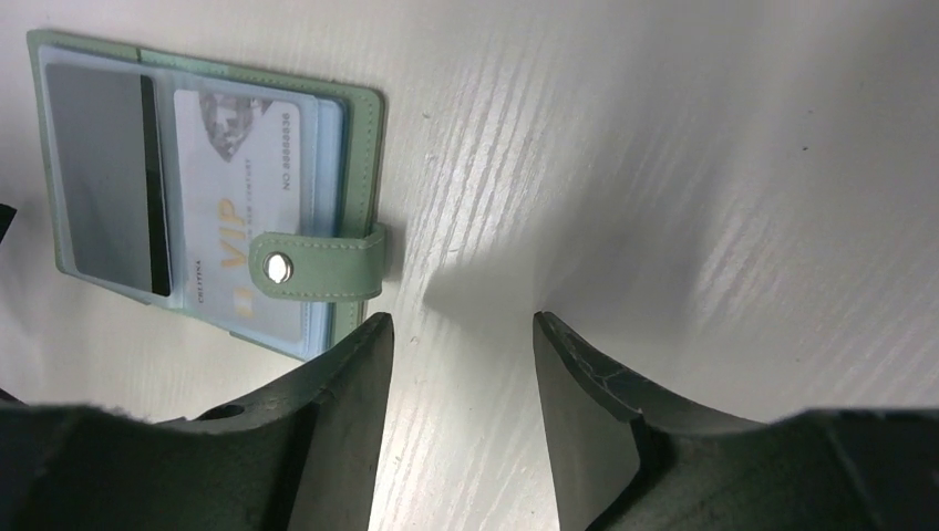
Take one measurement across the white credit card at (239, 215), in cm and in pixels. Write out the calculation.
True size ≈ 8.8 cm
Opposite edges: (237, 96), (241, 333)
Size in the image = √((241 − 237)² + (333 − 96)²) = 237 px
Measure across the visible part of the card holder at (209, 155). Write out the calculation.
True size ≈ 10.0 cm
Opposite edges: (176, 311), (222, 63)
Size in the image = √((222 − 176)² + (311 − 63)²) = 252 px
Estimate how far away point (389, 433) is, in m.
0.185
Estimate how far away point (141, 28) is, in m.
0.175
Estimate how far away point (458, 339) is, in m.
0.163
